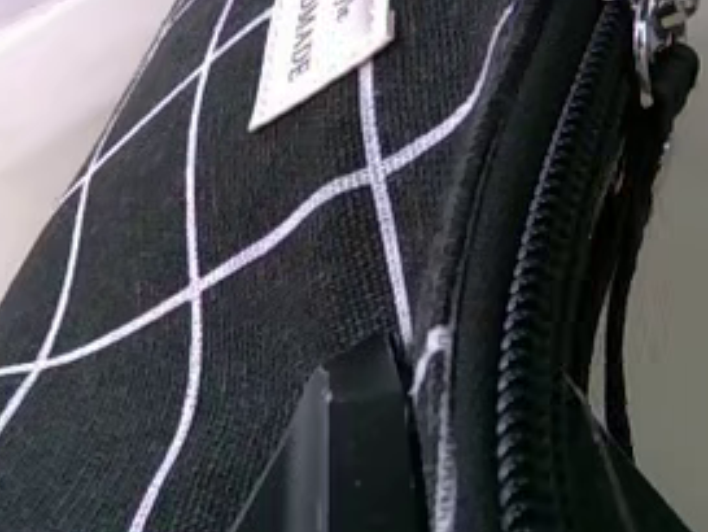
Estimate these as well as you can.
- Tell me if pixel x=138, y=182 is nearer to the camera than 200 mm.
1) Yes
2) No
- 1) Yes
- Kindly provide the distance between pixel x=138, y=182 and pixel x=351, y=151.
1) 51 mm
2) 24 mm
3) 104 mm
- 1) 51 mm
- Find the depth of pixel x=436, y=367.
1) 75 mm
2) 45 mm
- 1) 75 mm
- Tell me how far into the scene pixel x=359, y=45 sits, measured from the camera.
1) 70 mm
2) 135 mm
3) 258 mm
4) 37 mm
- 2) 135 mm
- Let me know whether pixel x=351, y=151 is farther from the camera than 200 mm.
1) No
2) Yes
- 1) No
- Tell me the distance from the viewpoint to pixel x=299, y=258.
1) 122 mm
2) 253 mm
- 1) 122 mm
